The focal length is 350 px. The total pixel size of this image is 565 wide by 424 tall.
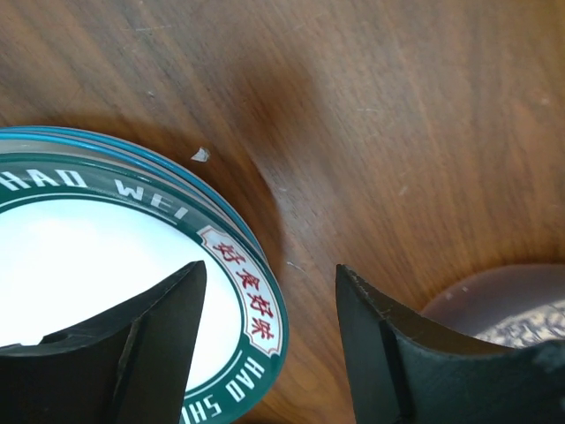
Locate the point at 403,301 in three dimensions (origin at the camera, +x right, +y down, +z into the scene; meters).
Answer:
(0.076, 0.057, 0.226)

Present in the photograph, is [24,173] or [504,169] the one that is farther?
[504,169]

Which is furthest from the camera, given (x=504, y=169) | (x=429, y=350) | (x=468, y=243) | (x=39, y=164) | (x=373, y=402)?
(x=468, y=243)

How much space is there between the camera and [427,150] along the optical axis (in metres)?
0.18

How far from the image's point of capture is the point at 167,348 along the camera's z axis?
100 mm

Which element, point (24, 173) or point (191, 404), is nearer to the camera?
point (24, 173)

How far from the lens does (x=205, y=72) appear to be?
6.07 inches

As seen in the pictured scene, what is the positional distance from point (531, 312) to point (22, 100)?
0.928 feet

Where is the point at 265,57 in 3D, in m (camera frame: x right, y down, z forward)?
(-0.010, -0.070, 0.152)

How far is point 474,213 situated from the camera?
0.641ft

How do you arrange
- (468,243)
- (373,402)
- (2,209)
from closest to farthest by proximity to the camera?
(373,402), (2,209), (468,243)

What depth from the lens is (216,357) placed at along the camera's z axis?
210 millimetres

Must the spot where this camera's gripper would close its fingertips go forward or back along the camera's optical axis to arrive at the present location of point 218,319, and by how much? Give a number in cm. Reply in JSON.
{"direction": "forward", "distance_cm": 5.0}

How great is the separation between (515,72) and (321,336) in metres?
0.19

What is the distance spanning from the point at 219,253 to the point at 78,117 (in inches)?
3.65

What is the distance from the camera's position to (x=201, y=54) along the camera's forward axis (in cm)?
15.0

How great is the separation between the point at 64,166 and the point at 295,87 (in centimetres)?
10.2

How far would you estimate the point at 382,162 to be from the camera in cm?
17.8

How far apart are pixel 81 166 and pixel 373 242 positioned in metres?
0.15

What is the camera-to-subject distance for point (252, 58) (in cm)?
15.2

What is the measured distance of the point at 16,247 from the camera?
6.75 inches

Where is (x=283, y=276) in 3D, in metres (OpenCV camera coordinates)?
(-0.003, 0.038, 0.212)

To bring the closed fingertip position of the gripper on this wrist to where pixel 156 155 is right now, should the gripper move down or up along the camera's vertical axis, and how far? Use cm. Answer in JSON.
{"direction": "up", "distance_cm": 5.0}

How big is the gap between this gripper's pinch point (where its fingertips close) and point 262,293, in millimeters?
27

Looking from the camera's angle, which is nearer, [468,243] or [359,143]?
[359,143]

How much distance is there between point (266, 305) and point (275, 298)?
0.01 meters

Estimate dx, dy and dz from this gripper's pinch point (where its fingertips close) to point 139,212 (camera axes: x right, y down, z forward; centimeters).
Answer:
(-6.0, -2.6, 0.9)
